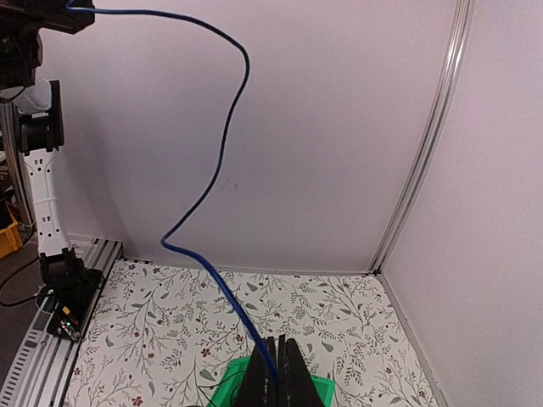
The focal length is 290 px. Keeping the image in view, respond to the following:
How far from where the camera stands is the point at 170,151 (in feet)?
1.969

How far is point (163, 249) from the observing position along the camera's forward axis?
72.8 cm

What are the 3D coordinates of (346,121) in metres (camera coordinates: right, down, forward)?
(0.161, -0.174, 0.601)

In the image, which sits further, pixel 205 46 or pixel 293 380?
pixel 205 46

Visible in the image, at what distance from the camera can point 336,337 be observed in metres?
0.567

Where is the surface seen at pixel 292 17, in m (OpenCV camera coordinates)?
(0.038, -0.356, 0.482)

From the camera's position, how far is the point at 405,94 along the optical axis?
57.5cm

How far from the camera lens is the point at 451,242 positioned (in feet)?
1.763

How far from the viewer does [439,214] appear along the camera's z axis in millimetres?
588

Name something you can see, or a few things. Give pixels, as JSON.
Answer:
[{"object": "cable", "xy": [216, 170]}]

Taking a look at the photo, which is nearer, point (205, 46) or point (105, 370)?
point (105, 370)

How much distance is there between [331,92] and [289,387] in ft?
1.916

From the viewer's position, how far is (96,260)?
625mm

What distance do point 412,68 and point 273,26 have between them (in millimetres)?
316

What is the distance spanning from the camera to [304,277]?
72.1 centimetres

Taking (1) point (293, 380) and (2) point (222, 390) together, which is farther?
(2) point (222, 390)

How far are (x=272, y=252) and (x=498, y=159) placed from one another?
1.904ft

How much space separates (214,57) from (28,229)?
2.260ft
